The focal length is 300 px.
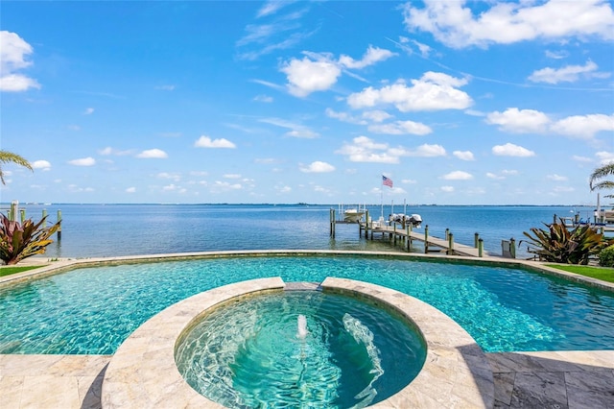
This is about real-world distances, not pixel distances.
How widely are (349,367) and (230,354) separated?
2022mm

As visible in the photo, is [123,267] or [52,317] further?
[123,267]

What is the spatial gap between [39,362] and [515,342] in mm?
8231

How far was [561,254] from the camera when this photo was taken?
12.8m

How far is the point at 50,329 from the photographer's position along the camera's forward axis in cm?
634

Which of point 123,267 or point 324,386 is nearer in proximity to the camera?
point 324,386

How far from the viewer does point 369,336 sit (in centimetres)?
579

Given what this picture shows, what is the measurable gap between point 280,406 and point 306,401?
1.12ft

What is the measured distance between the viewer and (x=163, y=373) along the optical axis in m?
3.94

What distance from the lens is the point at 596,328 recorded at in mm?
6254

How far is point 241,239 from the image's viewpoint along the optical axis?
33.5m

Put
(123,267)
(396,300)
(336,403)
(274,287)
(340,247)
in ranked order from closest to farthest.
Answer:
(336,403) < (396,300) < (274,287) < (123,267) < (340,247)

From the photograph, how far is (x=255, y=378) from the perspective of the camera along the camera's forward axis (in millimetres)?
4527

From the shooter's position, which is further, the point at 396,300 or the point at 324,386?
the point at 396,300

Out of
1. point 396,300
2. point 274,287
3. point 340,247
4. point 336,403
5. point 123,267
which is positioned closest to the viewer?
point 336,403

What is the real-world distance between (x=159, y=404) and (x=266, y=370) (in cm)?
176

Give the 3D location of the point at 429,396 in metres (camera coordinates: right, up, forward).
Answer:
(1.41, -2.21, 3.47)

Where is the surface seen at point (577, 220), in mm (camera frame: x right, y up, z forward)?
(29702, -1741, 33250)

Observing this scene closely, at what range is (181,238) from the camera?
3409 cm

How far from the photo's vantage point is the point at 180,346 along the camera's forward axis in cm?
522

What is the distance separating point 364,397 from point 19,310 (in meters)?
8.49

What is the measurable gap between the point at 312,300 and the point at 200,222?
60009 mm

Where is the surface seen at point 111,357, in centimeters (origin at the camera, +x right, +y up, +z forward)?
(-305, -239, 472)
